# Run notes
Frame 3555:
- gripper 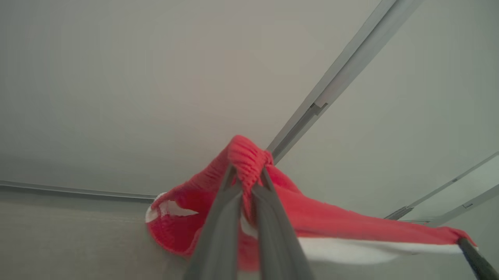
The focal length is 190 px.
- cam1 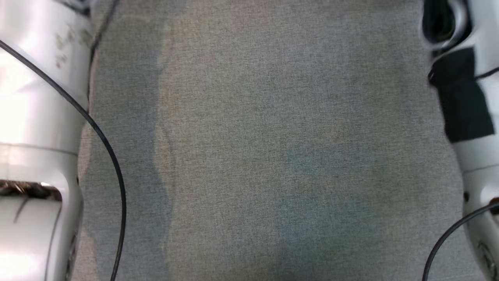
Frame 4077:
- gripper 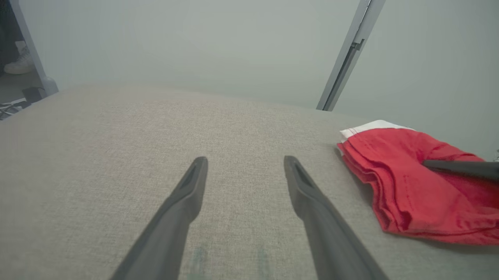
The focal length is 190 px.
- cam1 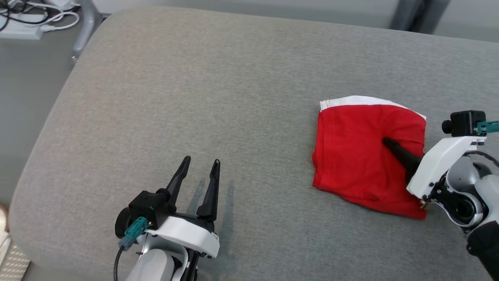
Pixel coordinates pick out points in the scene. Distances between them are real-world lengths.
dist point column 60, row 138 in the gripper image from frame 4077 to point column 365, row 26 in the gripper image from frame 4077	757 mm.
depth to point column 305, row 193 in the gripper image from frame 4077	79 mm.
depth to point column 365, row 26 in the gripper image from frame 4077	571 mm.
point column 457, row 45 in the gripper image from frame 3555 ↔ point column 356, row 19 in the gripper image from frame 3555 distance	260 mm.
